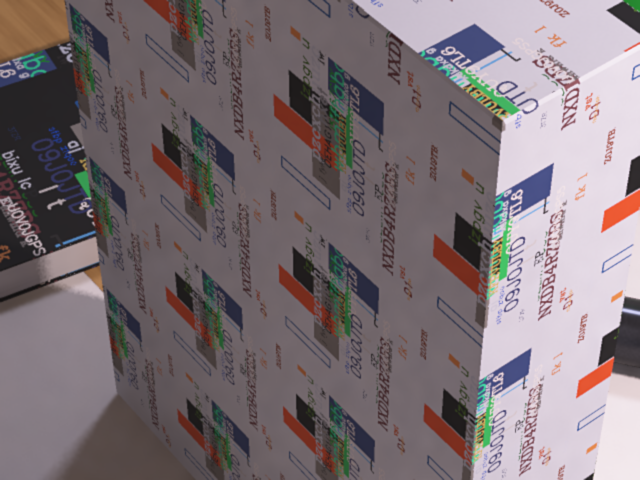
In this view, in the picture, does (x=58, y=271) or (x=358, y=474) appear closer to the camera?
(x=358, y=474)

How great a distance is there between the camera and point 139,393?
0.701m

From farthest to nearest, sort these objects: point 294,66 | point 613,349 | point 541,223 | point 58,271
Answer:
point 58,271
point 613,349
point 294,66
point 541,223

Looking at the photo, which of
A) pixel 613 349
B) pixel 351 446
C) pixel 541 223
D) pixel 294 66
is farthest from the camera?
pixel 351 446

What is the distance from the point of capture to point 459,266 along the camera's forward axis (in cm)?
45.3

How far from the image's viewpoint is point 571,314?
1.584ft

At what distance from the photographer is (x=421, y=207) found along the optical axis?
45.5 cm

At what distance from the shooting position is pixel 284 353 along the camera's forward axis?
568mm

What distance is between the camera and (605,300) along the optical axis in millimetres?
491

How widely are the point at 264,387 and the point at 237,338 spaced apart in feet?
0.060

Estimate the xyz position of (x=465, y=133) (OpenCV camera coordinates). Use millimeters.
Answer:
(34, -25, 422)

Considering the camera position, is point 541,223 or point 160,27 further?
point 160,27

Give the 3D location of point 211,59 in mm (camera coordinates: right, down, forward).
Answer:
(-30, -51, 514)

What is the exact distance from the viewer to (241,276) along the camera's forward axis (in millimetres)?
568

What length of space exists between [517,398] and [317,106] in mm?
95

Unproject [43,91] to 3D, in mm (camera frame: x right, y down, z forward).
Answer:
(-124, -66, 821)

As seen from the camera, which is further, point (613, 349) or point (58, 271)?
point (58, 271)

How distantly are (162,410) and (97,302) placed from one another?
0.086m

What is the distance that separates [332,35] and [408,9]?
25mm

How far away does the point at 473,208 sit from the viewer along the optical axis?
43.5 centimetres

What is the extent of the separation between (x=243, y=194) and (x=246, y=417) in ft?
0.360

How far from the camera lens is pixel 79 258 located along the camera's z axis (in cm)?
76.5

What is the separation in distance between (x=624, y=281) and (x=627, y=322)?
228 millimetres
